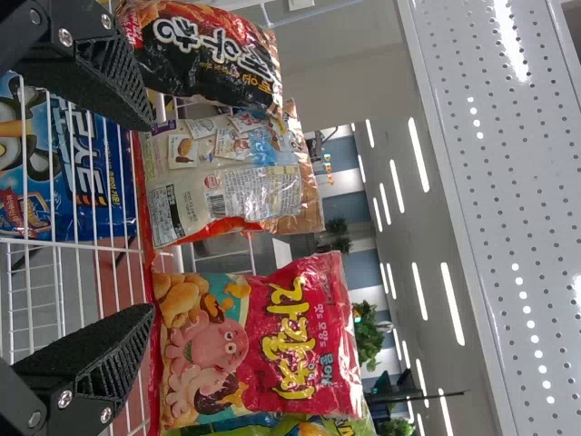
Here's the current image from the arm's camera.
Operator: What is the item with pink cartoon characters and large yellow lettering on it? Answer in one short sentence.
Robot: It is a bag of packaged snacks.
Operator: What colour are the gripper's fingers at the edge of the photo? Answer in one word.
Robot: Black
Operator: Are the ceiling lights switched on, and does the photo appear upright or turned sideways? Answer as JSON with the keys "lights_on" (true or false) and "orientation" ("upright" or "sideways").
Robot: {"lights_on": true, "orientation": "sideways"}
Operator: From the camera, how far is the beige bag near (222, 182)? Answer in m. A rough figure will do. Leave out the unit.
Robot: 0.38
